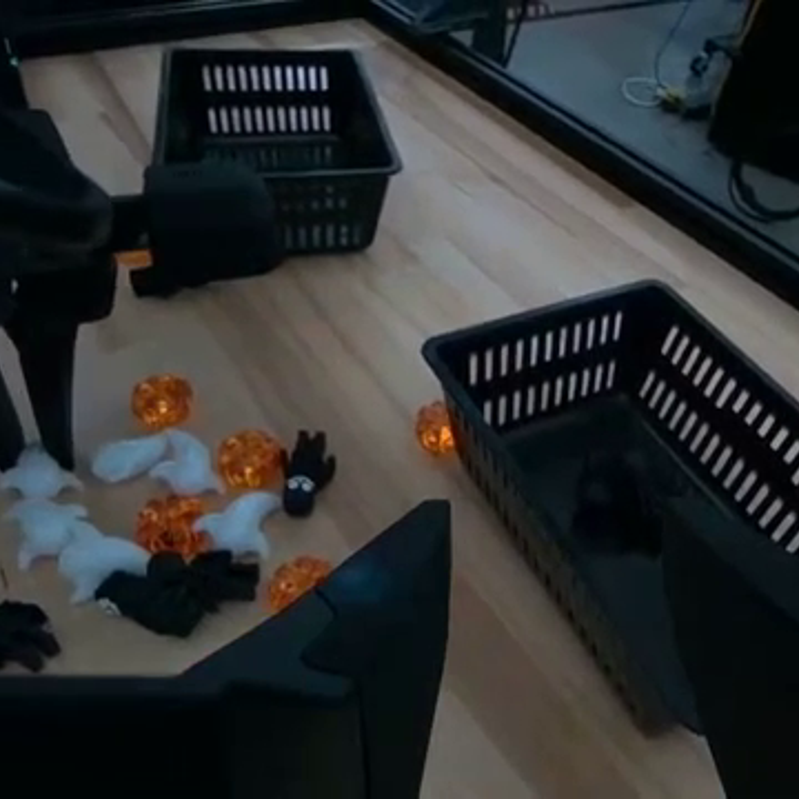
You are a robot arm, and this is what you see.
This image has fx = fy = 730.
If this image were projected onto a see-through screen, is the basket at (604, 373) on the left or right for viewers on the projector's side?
right
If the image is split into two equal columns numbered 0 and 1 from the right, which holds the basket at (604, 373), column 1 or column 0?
column 0
